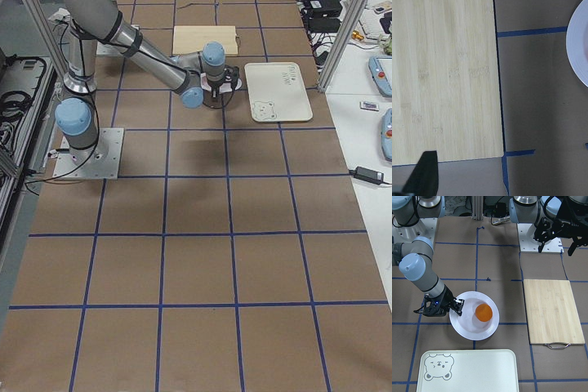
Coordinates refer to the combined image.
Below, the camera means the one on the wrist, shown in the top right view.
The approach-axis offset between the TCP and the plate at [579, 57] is 34 cm.
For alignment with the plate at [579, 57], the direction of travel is right.
